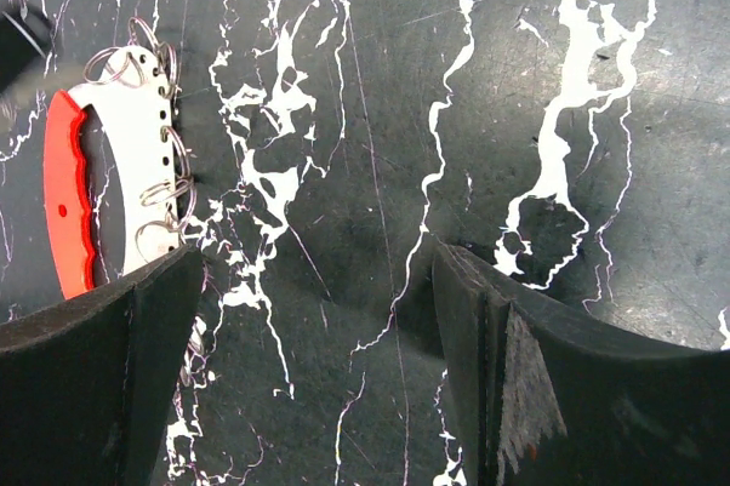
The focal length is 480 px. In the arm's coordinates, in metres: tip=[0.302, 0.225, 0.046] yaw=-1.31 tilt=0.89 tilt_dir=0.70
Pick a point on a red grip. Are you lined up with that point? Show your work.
Red grip: pixel (68, 210)
Spot straight below the gripper: (357, 238)
Gap right in the image ≈ -0.154 m
Gap up in the image ≈ 0.003 m
Image right, in the arm's axes = (cos(yaw), sin(yaw)) = (cos(-1.31), sin(-1.31)) = (0.258, -0.966)
Image up, in the arm's axes = (-sin(yaw), cos(yaw)) = (0.966, 0.258)
Move = gap right × image right + gap up × image up = -0.154 × (0.258, -0.966) + 0.003 × (0.966, 0.258) = (-0.037, 0.150) m
Goal = tip + move = (0.302, 0.225) + (-0.037, 0.150) = (0.265, 0.375) m
Distance to move = √((-0.037)² + 0.150²) = 0.154 m
Lined up (within 0.02 m)? 0.154 ≥ 0.02, so no
